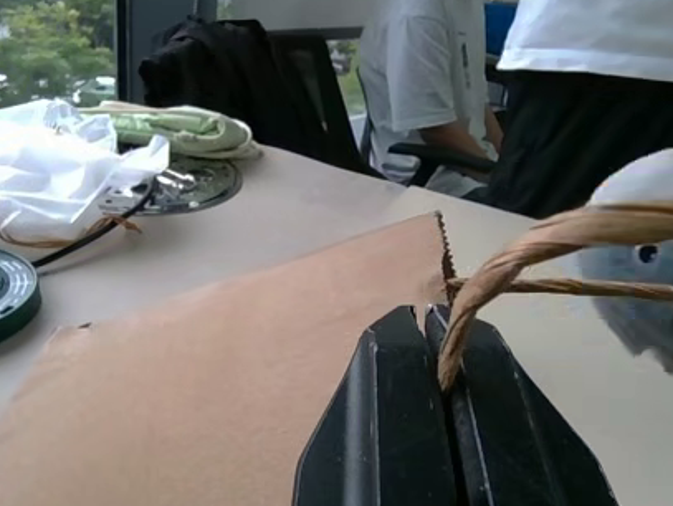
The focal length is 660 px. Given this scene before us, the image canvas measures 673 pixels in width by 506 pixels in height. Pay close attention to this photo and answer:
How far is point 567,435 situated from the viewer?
0.211ft

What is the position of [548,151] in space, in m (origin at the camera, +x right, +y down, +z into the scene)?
(0.277, -0.133, 0.848)

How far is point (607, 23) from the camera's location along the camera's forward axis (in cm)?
78.4

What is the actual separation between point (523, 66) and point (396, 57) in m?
0.365

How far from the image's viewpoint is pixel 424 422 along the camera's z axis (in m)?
0.064

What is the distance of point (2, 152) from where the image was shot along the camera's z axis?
1.718 feet

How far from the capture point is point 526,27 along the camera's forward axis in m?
0.846

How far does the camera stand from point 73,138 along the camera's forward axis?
0.583 metres

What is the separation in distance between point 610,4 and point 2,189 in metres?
0.692

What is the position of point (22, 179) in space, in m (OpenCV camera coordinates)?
(-0.233, -0.054, 0.496)

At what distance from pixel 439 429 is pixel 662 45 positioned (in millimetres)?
831

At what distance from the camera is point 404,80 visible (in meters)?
1.145

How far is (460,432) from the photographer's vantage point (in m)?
0.065

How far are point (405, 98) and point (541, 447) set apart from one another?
1.122 metres

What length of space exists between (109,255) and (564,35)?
0.625m

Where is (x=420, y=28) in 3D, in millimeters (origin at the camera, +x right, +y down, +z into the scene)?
(146, -387, 1141)

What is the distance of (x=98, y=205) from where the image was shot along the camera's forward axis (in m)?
0.508

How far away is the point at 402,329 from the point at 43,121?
1.935 feet
